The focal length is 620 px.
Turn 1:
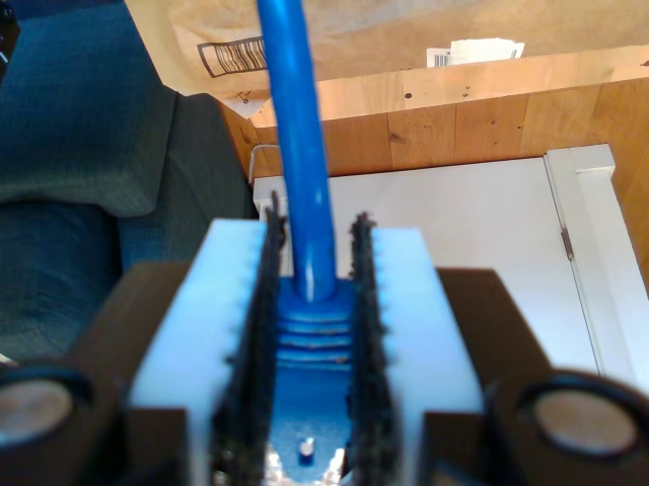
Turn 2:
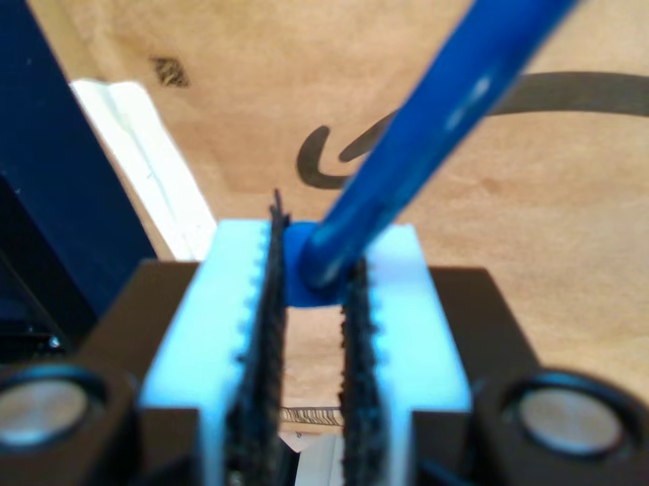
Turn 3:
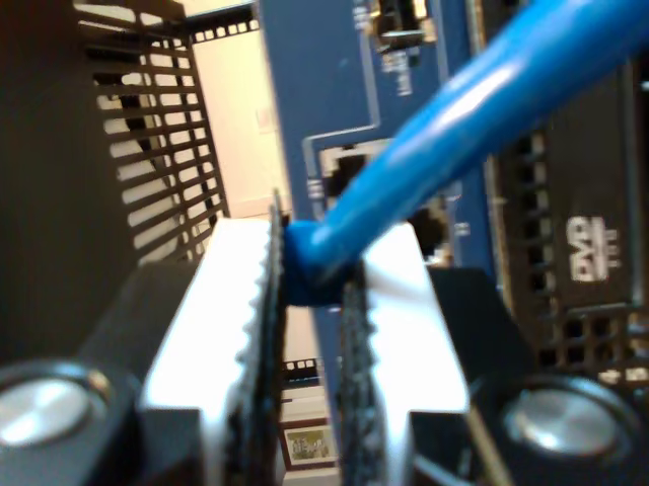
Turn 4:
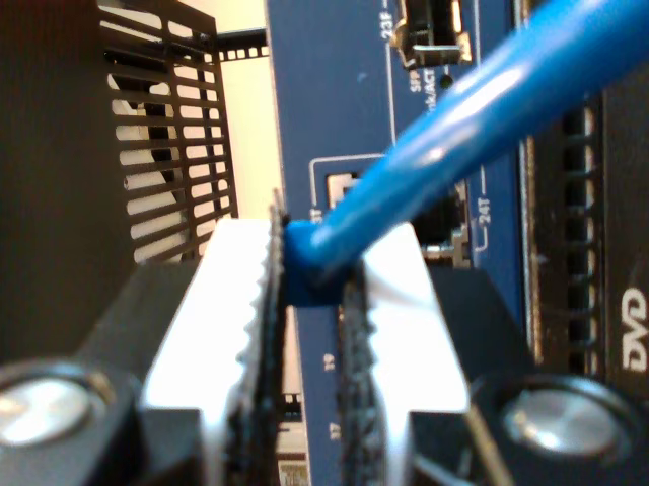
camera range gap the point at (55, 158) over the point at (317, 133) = 18.6 cm
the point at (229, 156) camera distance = 53.5 cm
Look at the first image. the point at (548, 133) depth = 208.2 cm
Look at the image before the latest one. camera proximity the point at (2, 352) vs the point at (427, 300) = the point at (427, 300)
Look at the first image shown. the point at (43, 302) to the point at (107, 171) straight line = 23.3 cm
